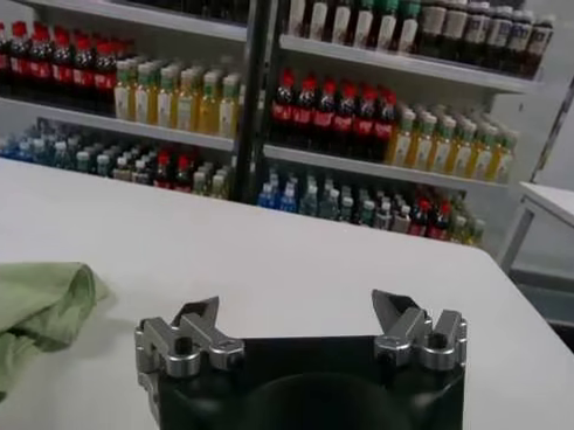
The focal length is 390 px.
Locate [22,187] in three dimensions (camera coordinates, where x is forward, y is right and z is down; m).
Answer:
(0.586, -0.402, -0.042)

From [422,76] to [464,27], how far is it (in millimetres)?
311

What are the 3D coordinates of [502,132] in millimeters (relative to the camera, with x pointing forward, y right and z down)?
(1322, 738, -282)

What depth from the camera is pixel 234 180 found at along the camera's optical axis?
130.7 centimetres

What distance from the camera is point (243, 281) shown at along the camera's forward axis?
46.8 cm

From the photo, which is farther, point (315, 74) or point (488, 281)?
point (315, 74)

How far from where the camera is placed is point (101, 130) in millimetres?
1581

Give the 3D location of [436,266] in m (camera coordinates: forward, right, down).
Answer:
(0.590, 0.229, 0.080)

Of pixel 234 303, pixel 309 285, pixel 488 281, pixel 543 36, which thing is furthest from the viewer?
pixel 543 36

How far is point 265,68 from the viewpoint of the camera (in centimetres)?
119.1

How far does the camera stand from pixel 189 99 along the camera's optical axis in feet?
4.324

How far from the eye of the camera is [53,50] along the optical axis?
1285mm

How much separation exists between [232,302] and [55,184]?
391 mm

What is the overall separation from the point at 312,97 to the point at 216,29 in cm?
37.1

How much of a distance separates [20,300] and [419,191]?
1411mm

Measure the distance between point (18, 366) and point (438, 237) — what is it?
4.476 ft

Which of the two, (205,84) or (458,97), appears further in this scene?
(458,97)

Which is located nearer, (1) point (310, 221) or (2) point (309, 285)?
(2) point (309, 285)

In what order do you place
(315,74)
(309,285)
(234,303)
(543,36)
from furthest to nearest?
(315,74)
(543,36)
(309,285)
(234,303)

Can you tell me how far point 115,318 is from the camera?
1.224 feet

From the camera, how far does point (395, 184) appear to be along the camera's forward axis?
1.598 meters

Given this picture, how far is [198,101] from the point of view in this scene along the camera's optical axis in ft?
4.380

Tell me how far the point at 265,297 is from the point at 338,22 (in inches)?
42.16
